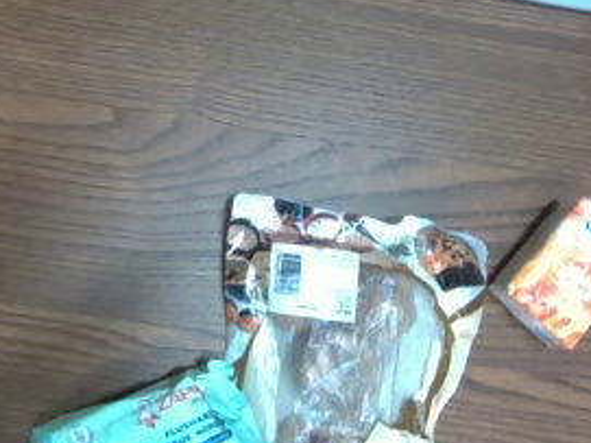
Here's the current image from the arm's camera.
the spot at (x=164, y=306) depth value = 41 centimeters
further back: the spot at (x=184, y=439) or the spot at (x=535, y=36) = the spot at (x=535, y=36)
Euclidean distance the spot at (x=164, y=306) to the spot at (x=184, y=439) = 8 centimeters
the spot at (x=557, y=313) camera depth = 44 centimeters
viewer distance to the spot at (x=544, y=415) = 46 centimeters
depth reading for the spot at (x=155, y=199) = 41 centimeters
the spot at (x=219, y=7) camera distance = 43 centimeters
